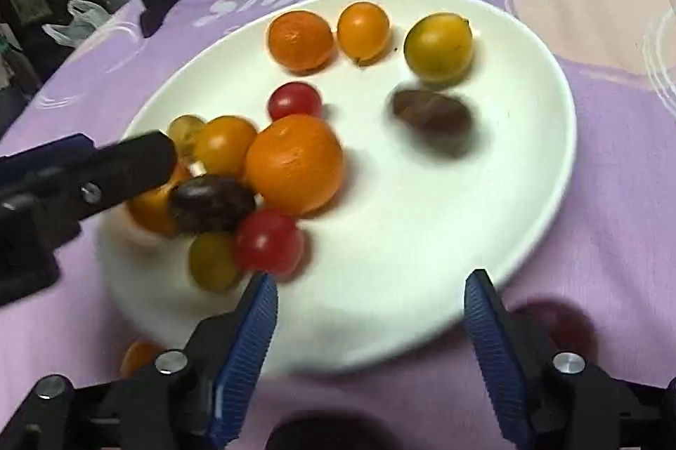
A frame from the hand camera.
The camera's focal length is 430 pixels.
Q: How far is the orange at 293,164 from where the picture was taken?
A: approximately 18.1 cm
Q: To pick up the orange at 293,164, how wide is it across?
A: approximately 4.2 cm
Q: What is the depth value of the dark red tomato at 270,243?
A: approximately 16.9 cm
